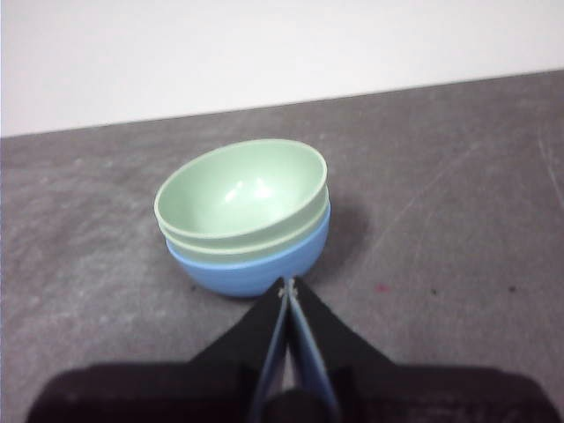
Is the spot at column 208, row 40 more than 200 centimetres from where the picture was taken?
nope
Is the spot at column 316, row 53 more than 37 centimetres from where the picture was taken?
yep
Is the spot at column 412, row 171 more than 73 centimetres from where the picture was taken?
nope
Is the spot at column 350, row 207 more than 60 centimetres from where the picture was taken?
nope
